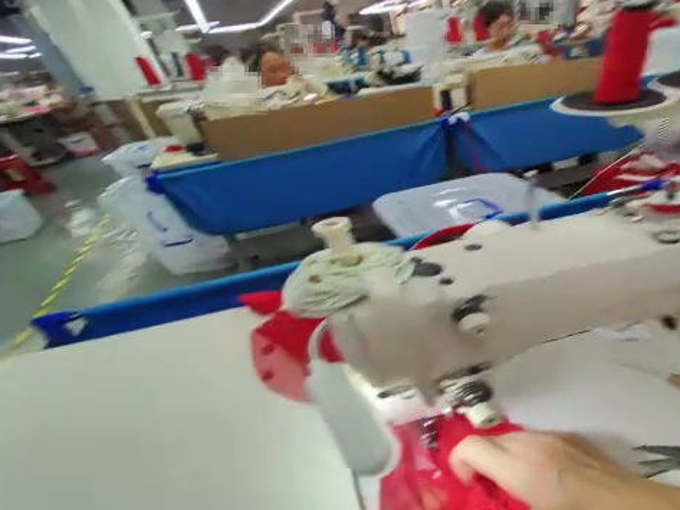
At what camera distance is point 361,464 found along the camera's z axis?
19.8 cm

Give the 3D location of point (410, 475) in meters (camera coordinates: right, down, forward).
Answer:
(0.052, 0.220, 0.318)

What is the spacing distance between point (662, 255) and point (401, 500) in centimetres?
28.1

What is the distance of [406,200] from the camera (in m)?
1.243

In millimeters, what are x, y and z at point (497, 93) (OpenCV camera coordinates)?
(589, -793, 1706)

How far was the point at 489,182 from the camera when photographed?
1320 millimetres

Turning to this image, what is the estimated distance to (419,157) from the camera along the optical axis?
68.56 inches

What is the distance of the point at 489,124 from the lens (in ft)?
5.889

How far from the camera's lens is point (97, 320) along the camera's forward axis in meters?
0.745

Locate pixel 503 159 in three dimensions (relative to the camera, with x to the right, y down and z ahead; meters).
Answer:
(0.694, -0.531, 1.896)

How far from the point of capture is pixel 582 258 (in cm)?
21.4

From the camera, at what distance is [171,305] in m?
0.718

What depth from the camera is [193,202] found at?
165.0 cm
